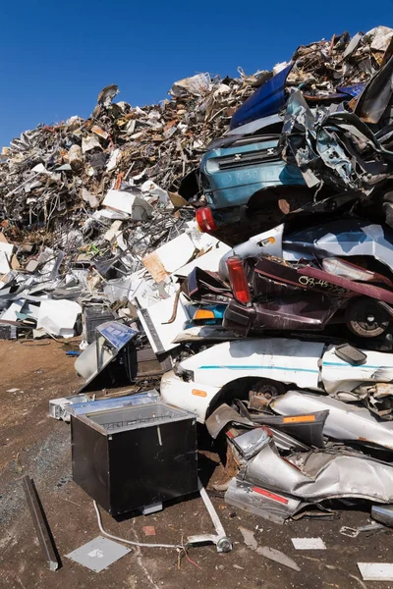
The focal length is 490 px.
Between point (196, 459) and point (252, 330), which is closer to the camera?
point (196, 459)

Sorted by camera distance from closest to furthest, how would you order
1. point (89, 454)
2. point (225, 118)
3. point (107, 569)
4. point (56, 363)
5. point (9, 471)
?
point (107, 569), point (89, 454), point (9, 471), point (56, 363), point (225, 118)

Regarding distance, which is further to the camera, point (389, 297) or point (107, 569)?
point (389, 297)

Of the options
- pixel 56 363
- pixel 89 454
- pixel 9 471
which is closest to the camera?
pixel 89 454

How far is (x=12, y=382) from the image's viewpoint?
7234mm

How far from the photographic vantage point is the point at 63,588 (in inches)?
111

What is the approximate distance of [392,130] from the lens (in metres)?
4.04

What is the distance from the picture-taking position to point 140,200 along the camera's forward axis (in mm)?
10891

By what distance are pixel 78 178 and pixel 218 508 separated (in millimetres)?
11592

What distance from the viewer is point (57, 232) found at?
1353 centimetres

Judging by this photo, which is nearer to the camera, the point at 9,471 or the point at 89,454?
the point at 89,454

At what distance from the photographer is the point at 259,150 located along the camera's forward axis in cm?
455

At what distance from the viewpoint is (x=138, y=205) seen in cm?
1090

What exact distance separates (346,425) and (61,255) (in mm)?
9678

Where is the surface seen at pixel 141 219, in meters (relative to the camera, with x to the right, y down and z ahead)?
(-1.22, -1.69, 10.99)

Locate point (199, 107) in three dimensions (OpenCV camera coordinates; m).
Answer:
(0.09, -4.82, 12.61)

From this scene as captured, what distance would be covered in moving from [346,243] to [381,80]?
4.38ft

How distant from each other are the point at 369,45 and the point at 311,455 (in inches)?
410

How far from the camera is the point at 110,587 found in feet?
9.28

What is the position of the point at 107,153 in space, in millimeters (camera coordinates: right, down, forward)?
(-2504, -3971, 13789)

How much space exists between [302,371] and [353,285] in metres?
0.90

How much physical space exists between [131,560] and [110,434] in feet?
2.56

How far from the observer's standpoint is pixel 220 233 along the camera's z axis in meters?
5.10
